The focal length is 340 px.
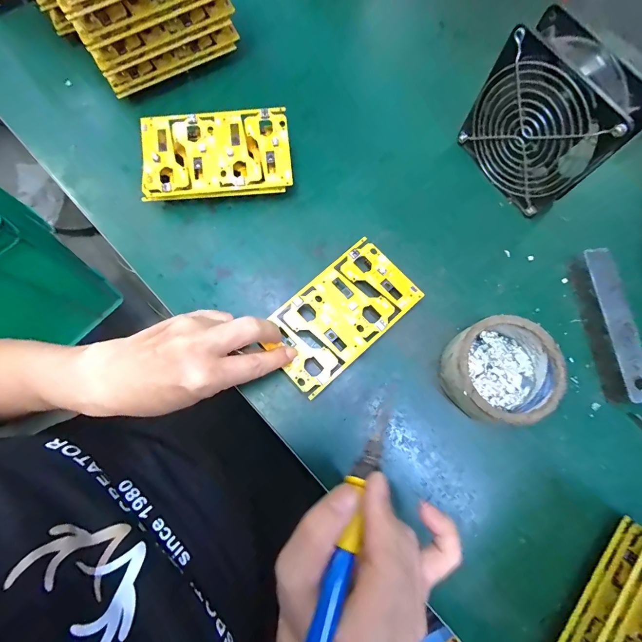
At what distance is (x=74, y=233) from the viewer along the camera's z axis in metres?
1.10

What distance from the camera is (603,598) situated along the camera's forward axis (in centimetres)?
24.7

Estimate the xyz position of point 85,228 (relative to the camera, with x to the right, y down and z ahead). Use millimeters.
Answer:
(-775, -305, 1117)

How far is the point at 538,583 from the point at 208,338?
326 mm

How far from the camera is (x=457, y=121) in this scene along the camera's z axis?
1.246ft

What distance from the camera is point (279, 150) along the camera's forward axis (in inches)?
12.89

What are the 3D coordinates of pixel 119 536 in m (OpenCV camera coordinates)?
(-0.141, 0.150, 0.236)

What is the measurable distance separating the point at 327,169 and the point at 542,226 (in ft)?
0.75

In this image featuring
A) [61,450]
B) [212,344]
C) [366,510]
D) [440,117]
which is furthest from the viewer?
[440,117]

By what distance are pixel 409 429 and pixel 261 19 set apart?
19.38 inches

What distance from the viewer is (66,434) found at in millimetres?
281

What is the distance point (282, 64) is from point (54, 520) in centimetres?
47.8

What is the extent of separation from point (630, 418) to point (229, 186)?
42.5cm

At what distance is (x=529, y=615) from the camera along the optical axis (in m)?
0.27

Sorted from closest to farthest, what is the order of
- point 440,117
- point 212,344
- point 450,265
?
point 212,344 < point 450,265 < point 440,117

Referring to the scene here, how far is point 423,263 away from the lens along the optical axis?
338 mm

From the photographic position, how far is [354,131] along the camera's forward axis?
1.253 feet

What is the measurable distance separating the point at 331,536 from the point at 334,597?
29 mm

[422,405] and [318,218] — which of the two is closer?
[422,405]

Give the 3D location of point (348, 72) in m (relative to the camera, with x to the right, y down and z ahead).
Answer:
(0.032, -0.294, 0.402)

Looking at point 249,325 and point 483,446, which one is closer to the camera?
point 249,325

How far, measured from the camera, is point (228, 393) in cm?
36.6

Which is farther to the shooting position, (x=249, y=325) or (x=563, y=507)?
(x=563, y=507)
